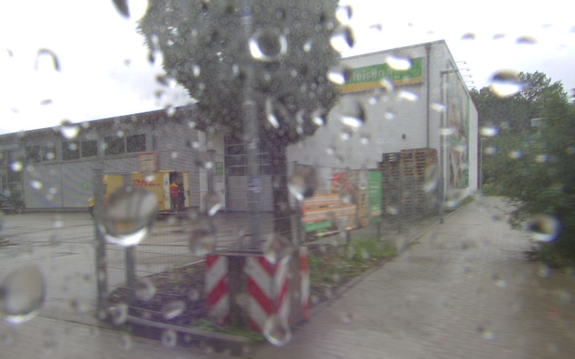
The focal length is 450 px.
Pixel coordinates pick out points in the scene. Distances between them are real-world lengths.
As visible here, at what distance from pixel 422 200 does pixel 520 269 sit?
9747 millimetres

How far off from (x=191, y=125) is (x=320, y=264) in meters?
21.9

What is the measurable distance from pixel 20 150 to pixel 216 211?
22.0 m

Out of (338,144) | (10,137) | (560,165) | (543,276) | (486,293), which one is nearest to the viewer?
(486,293)

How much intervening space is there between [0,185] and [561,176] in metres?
51.3

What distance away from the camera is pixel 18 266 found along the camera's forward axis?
358 inches

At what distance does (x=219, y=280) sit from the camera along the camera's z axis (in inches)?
172

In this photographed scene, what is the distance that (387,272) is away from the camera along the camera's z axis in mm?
7519

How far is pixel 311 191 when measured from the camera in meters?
7.66

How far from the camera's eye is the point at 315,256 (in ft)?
26.8

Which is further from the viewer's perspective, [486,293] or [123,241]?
[486,293]

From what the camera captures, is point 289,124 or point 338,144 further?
point 338,144

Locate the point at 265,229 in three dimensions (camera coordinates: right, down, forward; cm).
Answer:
(-30, 65, 601)

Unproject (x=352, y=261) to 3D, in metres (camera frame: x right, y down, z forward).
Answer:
(1.15, 1.43, 8.09)

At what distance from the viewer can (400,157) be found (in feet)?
67.6

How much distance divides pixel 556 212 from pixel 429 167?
12.7 meters

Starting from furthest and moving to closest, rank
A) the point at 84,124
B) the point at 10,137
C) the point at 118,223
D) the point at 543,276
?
1. the point at 10,137
2. the point at 84,124
3. the point at 543,276
4. the point at 118,223

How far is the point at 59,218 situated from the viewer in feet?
91.5

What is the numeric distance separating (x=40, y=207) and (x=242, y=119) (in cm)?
3573

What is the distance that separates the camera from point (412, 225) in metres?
15.2

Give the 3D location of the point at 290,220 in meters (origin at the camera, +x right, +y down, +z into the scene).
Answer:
(0.03, 0.73, 8.35)

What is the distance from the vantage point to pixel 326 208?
8202mm

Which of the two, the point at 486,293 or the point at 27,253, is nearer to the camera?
the point at 486,293
